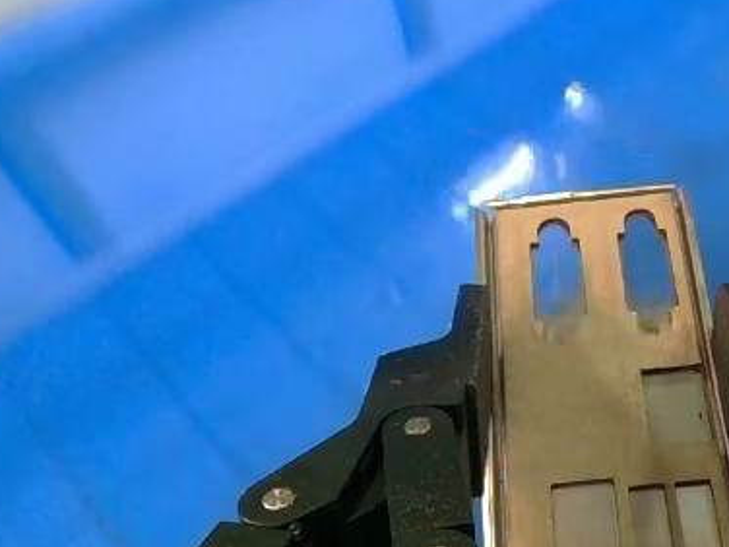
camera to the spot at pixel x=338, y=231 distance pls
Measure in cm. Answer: 35.2 centimeters.
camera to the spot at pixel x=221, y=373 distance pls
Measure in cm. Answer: 32.0 centimeters.
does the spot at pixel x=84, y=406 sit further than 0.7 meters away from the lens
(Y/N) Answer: N.
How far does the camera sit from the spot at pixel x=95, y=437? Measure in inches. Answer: 12.4 inches.
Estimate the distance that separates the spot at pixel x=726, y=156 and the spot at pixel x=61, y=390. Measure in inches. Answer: 10.7 inches.
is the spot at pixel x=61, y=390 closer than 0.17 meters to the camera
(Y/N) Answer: N.
